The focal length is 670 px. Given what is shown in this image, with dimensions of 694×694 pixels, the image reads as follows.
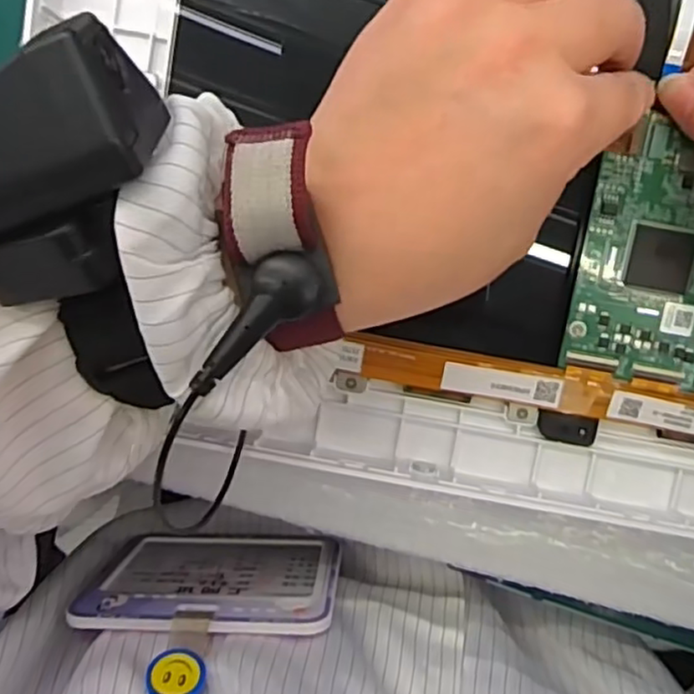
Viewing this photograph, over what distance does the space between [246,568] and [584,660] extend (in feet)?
0.46

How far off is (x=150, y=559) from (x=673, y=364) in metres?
0.22

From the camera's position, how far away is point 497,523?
0.797ft

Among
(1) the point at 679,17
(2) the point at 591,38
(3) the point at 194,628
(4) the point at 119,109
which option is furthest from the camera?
(3) the point at 194,628

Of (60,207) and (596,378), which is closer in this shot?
(60,207)

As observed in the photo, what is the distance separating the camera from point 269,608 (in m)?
0.25

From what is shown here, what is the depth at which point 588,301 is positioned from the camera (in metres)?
0.22

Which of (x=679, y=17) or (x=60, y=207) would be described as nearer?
(x=60, y=207)

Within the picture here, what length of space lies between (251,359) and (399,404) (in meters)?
0.08

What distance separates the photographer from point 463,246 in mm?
166

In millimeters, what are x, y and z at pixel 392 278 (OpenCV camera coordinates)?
(12, -17, 169)

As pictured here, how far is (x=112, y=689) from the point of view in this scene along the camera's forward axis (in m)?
0.22

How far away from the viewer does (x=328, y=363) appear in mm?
206

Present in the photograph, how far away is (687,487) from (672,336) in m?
0.06

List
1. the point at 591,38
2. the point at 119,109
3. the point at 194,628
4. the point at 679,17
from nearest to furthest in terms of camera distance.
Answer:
the point at 119,109 → the point at 591,38 → the point at 679,17 → the point at 194,628

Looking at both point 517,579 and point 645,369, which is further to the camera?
point 517,579

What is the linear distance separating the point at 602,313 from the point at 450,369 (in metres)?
0.05

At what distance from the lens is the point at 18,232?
0.14 m

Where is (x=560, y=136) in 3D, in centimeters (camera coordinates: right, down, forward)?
(4.9, -4.8, 15.3)

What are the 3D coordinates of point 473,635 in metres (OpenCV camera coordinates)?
(0.050, 0.115, 0.266)

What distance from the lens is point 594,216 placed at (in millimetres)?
219

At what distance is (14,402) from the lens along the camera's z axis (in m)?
0.17

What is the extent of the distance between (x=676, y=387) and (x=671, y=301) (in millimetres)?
29
